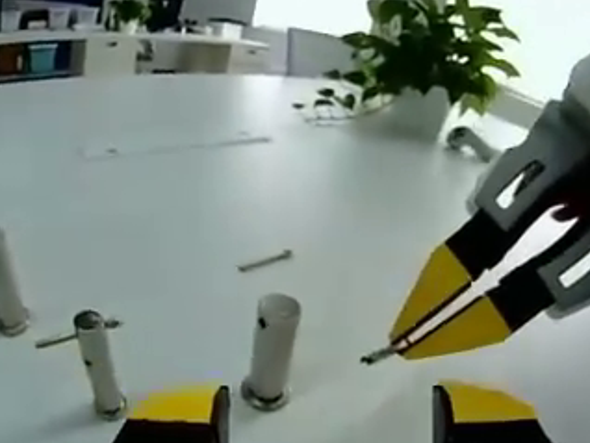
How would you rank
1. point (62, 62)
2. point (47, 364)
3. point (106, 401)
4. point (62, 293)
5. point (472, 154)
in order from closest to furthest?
point (106, 401)
point (47, 364)
point (62, 293)
point (472, 154)
point (62, 62)

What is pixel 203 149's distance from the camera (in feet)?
1.711

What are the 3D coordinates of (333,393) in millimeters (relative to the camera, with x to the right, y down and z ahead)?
(21, 98, 207)

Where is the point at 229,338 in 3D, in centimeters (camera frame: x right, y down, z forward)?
(-4.1, 7.2, 23.2)

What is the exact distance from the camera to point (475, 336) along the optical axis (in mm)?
143

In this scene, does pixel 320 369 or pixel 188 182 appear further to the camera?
pixel 188 182

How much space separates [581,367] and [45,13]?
5.182m

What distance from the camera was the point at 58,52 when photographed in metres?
3.490

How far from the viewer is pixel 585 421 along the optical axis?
192 millimetres

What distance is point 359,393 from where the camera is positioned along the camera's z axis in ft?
0.685

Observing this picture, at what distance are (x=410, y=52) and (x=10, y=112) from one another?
31.79 inches

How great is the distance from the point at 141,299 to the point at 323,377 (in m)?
0.129

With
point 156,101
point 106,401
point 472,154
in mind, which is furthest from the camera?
point 472,154

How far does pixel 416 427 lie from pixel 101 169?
0.402 metres

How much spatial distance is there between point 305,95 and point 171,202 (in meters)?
0.778

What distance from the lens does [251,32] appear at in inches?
155.04

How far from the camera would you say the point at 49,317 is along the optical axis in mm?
208

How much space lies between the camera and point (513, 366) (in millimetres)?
242

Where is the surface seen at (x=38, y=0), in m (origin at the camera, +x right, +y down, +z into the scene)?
(-3.058, -2.538, 3.317)

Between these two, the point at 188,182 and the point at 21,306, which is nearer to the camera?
the point at 21,306

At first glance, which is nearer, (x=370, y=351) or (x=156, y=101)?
(x=370, y=351)

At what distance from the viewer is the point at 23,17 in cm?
328.9

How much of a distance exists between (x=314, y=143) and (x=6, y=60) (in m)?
4.482
